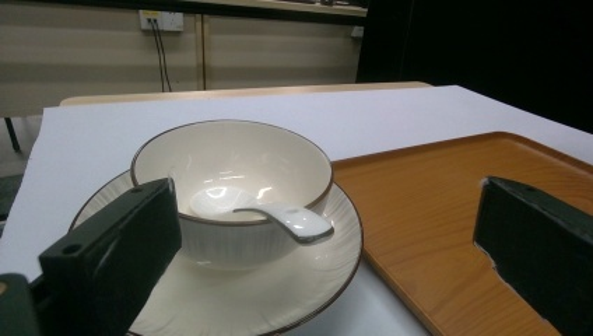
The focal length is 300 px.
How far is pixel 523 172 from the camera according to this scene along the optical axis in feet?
1.203

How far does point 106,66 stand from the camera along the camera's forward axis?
4.039 feet

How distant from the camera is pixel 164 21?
124.9 cm

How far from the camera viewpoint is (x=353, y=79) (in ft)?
6.164

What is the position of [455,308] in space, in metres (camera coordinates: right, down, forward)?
(0.100, 0.089, 0.191)

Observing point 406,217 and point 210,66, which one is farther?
point 210,66

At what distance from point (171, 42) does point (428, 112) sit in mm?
1190

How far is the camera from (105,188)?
0.680 ft

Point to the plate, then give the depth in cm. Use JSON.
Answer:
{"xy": [280, 294], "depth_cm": 18.0}

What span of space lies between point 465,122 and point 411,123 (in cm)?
11.1

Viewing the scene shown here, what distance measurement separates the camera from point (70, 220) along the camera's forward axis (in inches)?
8.76

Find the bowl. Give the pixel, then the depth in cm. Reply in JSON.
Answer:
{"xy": [231, 184], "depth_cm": 23.0}

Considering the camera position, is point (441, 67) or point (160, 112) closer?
point (160, 112)

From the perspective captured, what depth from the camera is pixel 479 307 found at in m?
0.194

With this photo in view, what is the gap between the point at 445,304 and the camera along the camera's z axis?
0.193m

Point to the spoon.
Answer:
(270,212)

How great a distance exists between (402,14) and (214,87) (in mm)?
946

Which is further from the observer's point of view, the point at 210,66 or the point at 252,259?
the point at 210,66

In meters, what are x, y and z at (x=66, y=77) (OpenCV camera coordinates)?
(-0.908, -0.357, 1.186)

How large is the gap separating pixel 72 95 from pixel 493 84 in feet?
5.481
